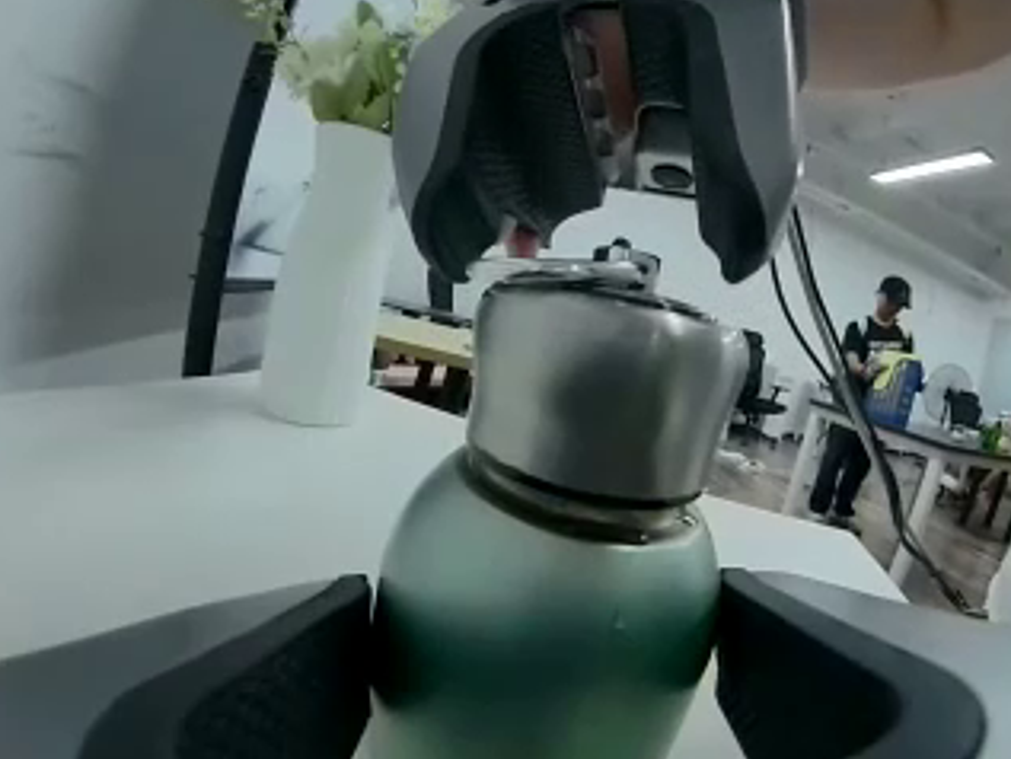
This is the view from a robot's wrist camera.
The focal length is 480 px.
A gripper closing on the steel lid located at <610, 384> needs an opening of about 0.051 m.
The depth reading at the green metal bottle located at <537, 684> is 0.077 m.
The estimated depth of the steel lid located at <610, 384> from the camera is 0.084 m.
